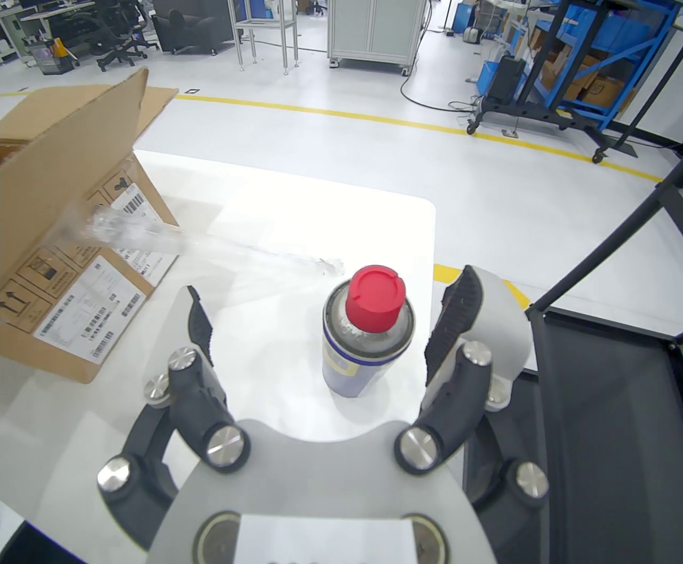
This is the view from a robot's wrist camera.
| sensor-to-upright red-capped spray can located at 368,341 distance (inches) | 6.4 |
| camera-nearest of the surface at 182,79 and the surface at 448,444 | surface at 448,444 |
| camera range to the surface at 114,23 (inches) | 111.5 |
